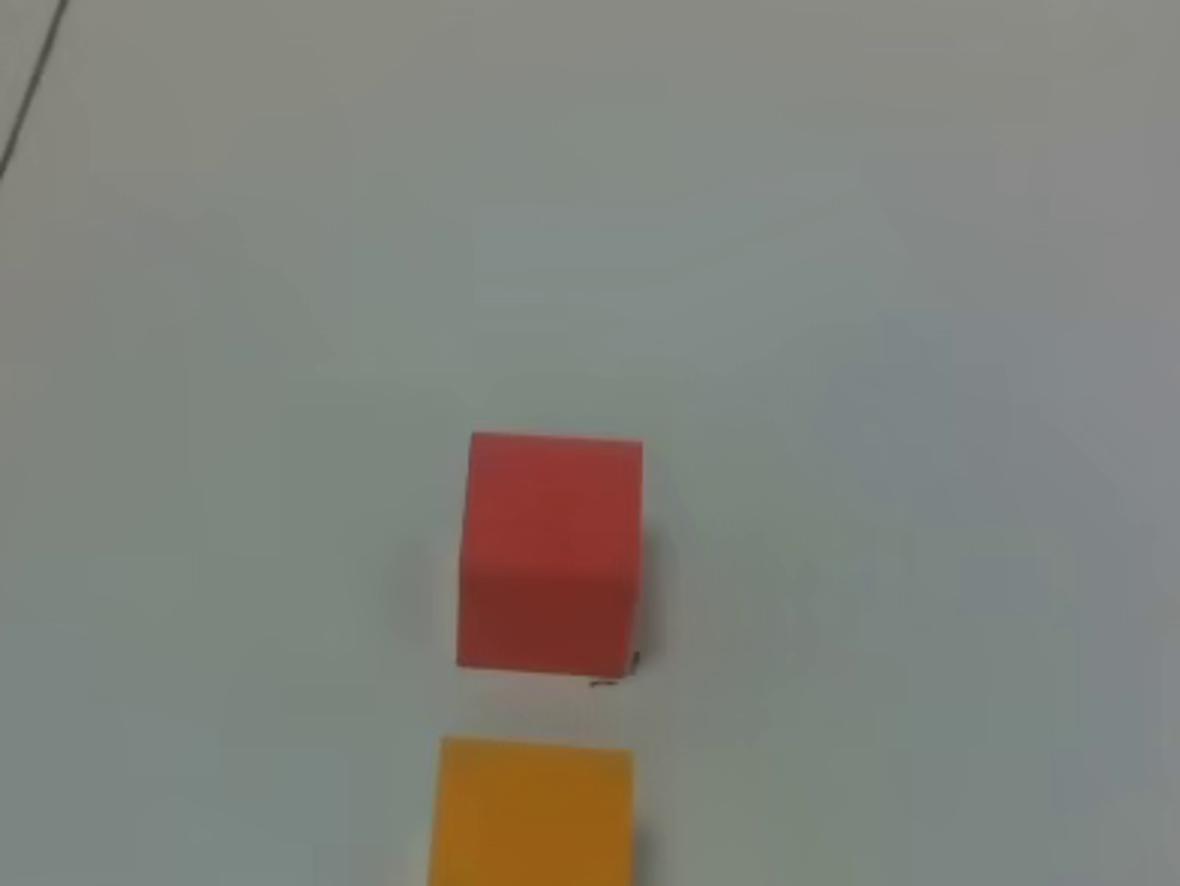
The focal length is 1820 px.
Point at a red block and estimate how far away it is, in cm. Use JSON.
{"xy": [550, 527], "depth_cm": 41.4}
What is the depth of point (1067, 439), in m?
0.489
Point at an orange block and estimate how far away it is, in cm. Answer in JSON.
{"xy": [529, 872], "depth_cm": 36.5}
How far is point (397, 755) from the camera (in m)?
0.427
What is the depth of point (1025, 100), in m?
0.567
